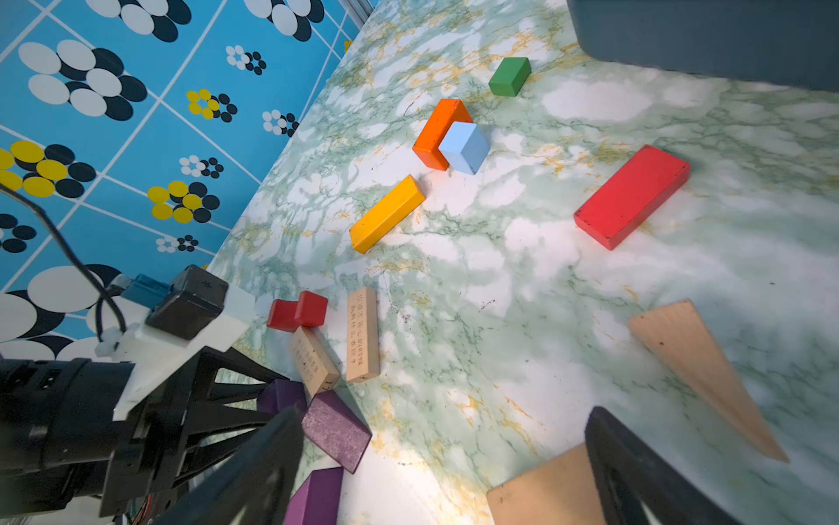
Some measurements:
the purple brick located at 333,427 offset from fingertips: 8 cm left; 13 cm down; 9 cm forward
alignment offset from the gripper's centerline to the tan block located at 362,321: 7 cm left; 7 cm down
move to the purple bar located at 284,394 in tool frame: 14 cm left; 14 cm down; 12 cm forward
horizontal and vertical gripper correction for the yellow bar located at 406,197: 3 cm left; 1 cm up
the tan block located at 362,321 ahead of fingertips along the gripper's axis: 14 cm
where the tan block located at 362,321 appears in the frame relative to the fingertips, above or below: above
